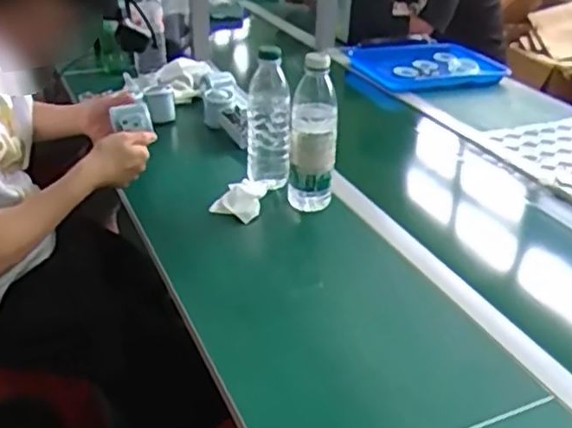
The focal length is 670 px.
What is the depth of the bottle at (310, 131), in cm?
93.7
